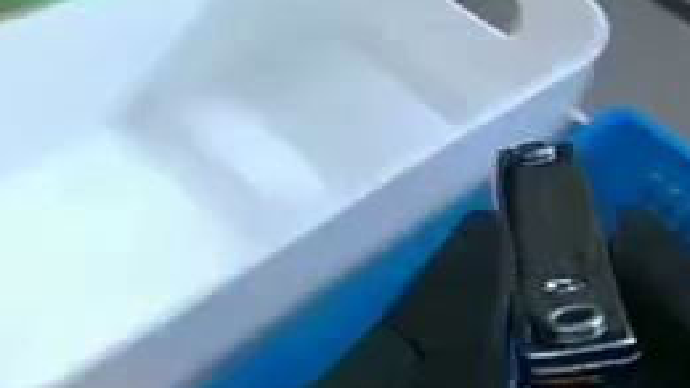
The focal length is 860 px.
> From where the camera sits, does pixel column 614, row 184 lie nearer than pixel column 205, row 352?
No
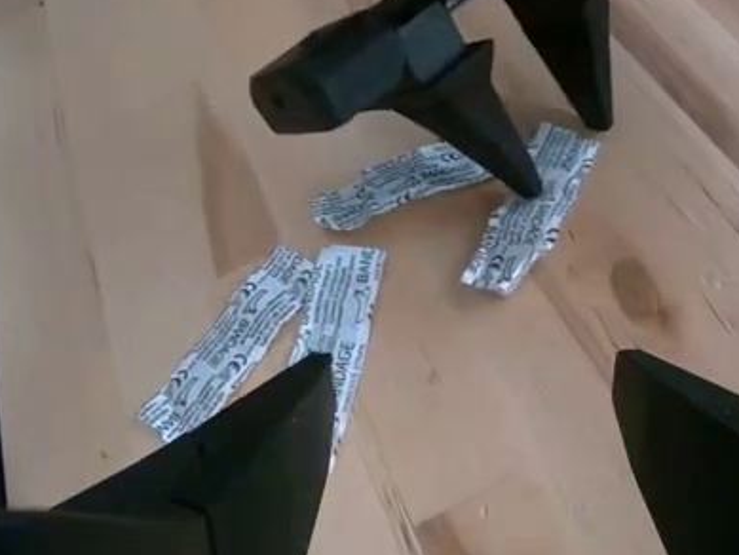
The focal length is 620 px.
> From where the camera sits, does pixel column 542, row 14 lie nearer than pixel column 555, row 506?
No
